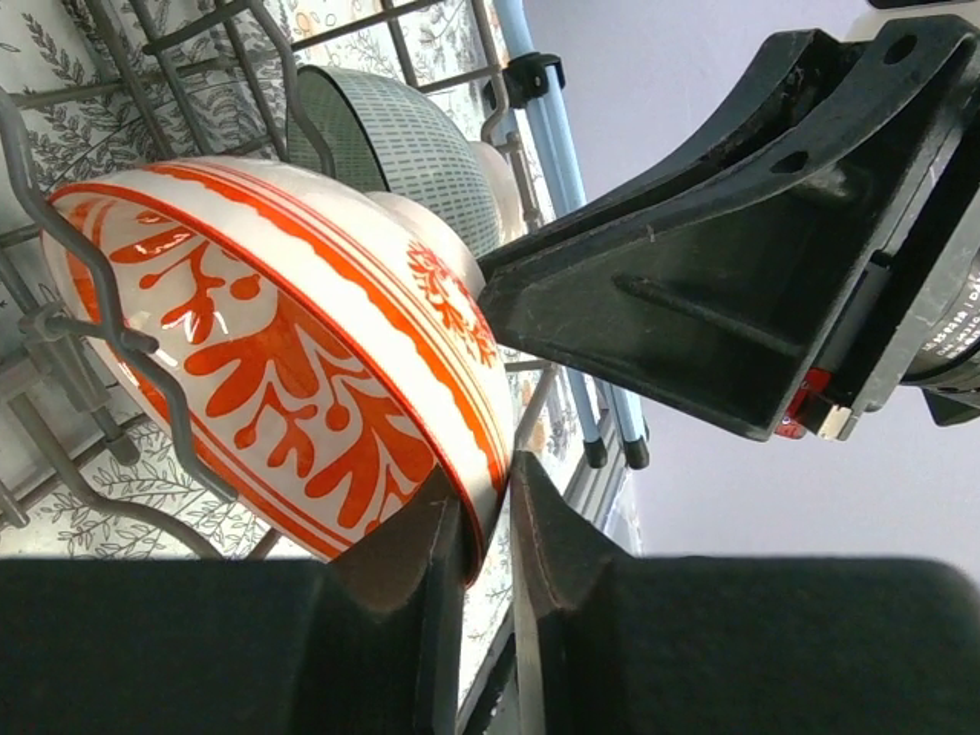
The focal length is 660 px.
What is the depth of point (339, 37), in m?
0.317
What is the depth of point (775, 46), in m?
0.183
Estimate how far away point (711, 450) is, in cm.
78.9
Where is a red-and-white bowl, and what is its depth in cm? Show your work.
Location: (293, 368)
Edges: (194, 426), (474, 262)
Apparent size = √((474 - 194)² + (426 - 262)²) = 324 px
Actual size ≈ 7.9 cm
Distance = focal length · actual size / apparent size = 660 · 7.9 / 324 = 16.1 cm
